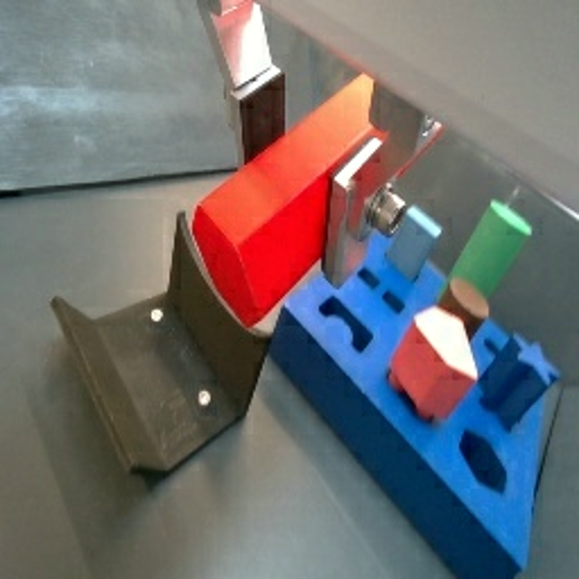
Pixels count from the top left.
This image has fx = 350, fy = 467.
How far from the camera would you say the spot at pixel (557,252) is?
=> 48.3 cm.
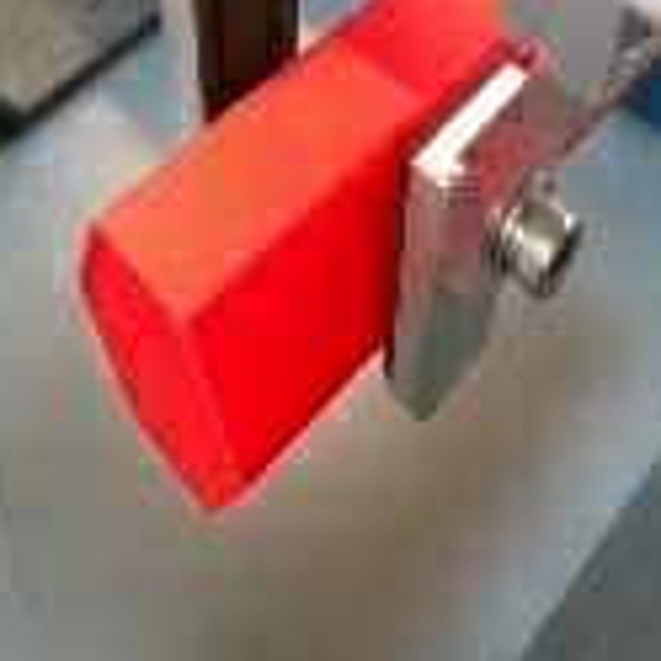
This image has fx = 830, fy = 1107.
How far from the camera would you say the spot at pixel (370,263) is?
=> 12.4 cm.
